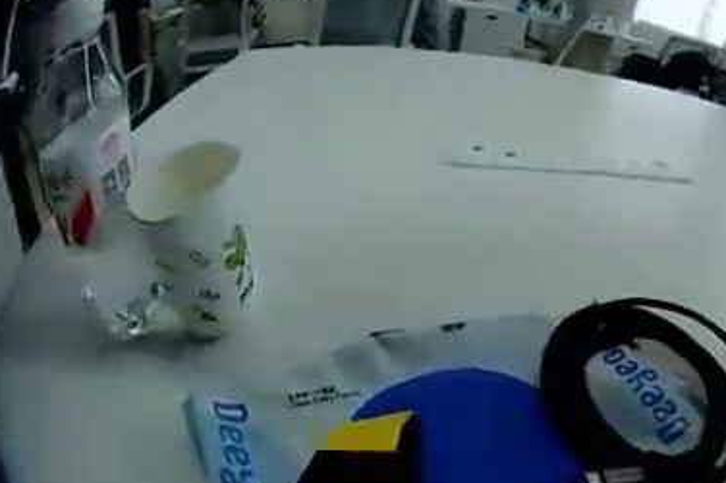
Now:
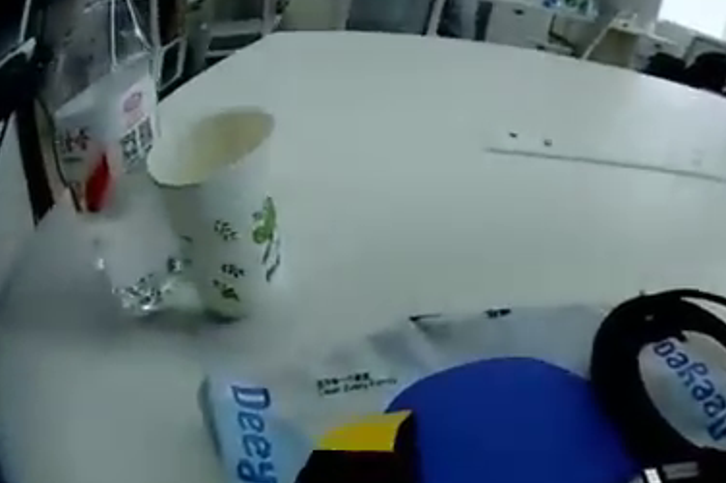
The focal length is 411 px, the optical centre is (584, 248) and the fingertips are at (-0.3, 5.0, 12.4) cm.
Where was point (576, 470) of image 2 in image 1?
[528, 473]
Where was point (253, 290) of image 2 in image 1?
[229, 312]
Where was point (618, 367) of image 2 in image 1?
[566, 376]
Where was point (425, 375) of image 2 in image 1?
[386, 387]
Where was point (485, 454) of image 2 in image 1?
[441, 460]
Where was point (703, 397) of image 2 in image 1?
[652, 402]
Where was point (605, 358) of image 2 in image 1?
[554, 367]
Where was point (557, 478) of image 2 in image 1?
[507, 481]
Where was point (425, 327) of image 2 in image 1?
[385, 342]
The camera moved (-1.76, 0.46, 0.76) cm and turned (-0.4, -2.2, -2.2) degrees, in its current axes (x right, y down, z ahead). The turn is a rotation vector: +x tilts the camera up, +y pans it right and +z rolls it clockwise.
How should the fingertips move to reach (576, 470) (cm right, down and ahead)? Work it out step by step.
Match in image 1: (528, 473)
Lens distortion: too large to triangulate
Depth: about 13.5 cm
Right of the camera: about -0.3 cm
Down from the camera: about 8.1 cm
Offset = (right, down, depth) - fingertips = (-0.3, 8.1, 13.5) - (-0.3, 5.0, 12.4) = (0.0, 3.1, 1.1) cm
Would closing now pinch that exact spot? no
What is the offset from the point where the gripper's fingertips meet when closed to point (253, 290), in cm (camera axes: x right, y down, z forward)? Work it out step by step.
Match in image 1: (229, 312)
Lens distortion: too large to triangulate
Depth: about 14.2 cm
Right of the camera: about -15.2 cm
Down from the camera: about 1.9 cm
Offset = (right, down, depth) - fingertips = (-15.2, 1.9, 14.2) - (-0.3, 5.0, 12.4) = (-14.9, -3.1, 1.8) cm
Would closing now pinch that exact spot? no
